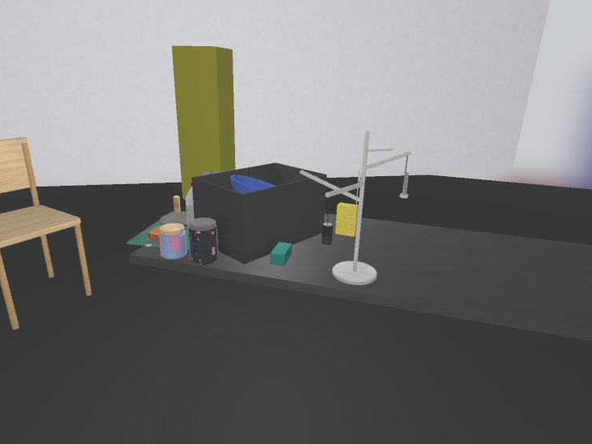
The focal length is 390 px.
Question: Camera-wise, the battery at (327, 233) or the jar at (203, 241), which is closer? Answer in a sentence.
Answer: Comparing the battery at (327, 233) with the jar at (203, 241), the nearer to the camera is the battery.

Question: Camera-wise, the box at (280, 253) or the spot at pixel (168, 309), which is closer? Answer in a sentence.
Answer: Comparing the box at (280, 253) with the spot at pixel (168, 309), the nearer to the camera is the box at (280, 253).

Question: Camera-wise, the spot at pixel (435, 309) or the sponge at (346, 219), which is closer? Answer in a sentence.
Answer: Comparing the spot at pixel (435, 309) with the sponge at (346, 219), the nearer to the camera is the spot at pixel (435, 309).

